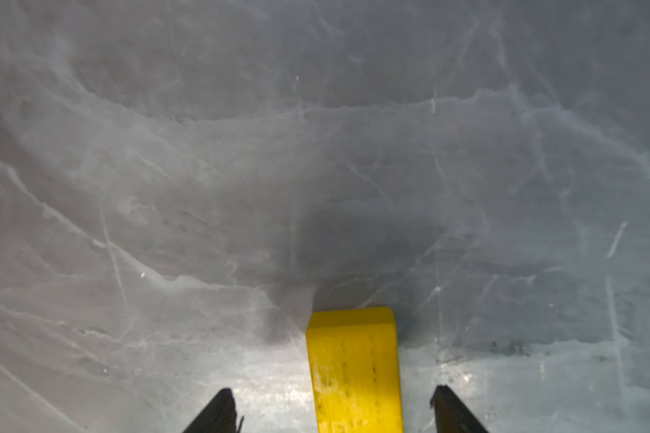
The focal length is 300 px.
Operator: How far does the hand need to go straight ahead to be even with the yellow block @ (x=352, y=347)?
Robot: 0.008 m or so.
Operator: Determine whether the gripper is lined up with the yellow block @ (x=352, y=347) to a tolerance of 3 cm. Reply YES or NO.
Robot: YES
